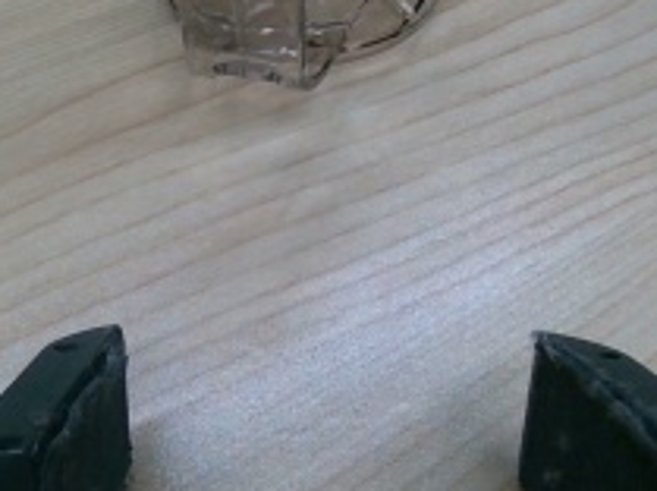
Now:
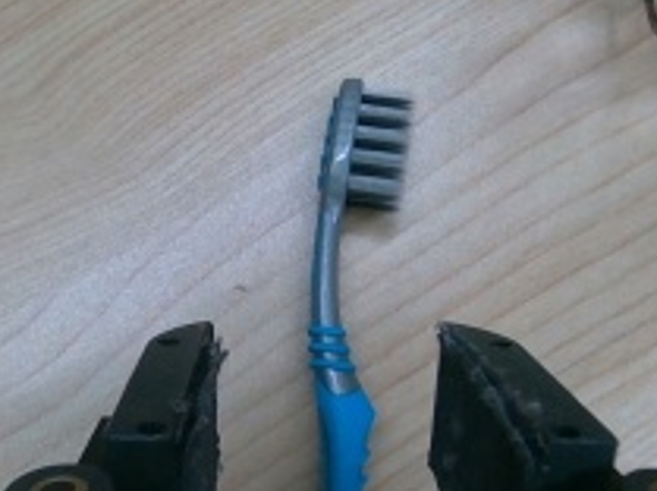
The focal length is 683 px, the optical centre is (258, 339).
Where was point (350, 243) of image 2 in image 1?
out of view
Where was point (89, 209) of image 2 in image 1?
out of view
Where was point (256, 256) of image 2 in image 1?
out of view
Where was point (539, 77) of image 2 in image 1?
[98, 123]
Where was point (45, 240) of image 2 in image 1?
out of view
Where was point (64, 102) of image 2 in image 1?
out of view
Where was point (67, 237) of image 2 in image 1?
out of view
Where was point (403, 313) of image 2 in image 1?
out of view
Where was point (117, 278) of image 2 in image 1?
out of view
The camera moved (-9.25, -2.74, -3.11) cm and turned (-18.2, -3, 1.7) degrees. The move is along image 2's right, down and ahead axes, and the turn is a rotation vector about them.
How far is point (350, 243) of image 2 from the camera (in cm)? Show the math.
Same point in image 1: out of view, so can't triangulate
Depth ~ 14.9 cm
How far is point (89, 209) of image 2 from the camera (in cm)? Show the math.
Same point in image 1: out of view, so can't triangulate
Depth ~ 15.4 cm
